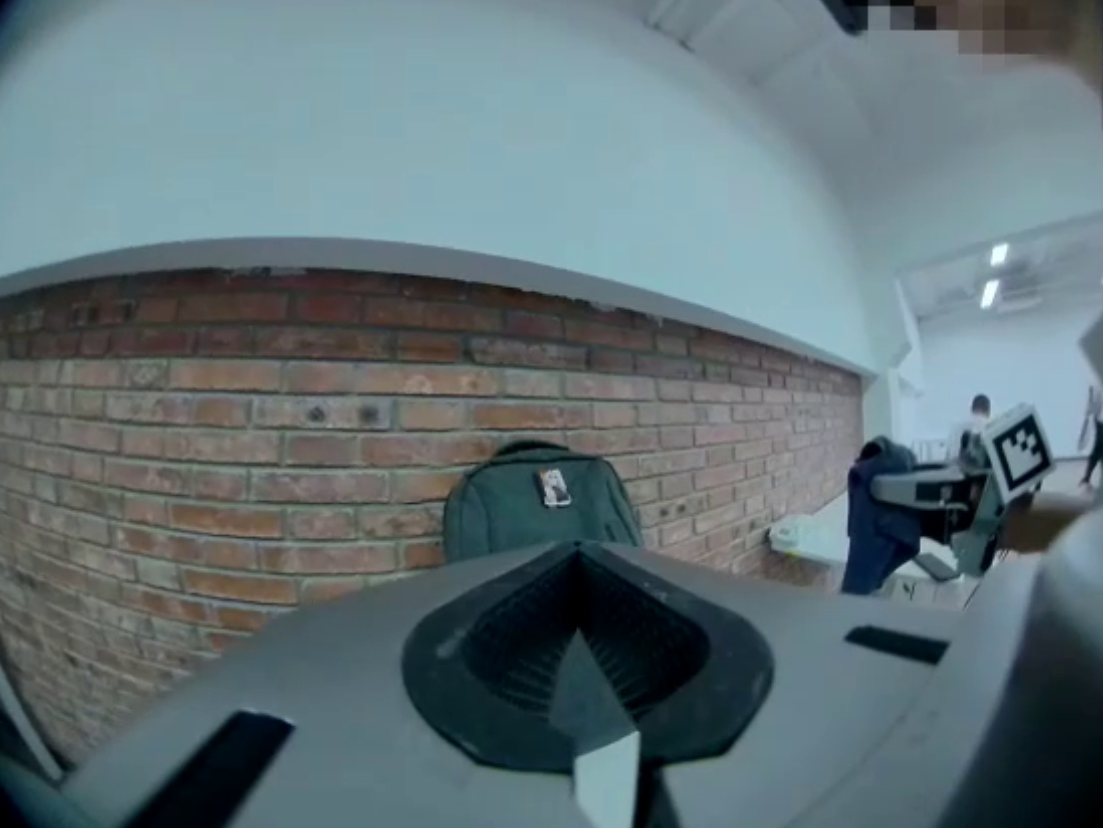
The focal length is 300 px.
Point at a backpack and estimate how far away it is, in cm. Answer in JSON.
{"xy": [537, 493], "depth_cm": 44.0}
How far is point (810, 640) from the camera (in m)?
0.045
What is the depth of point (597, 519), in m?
0.423
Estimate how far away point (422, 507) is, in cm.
45.2
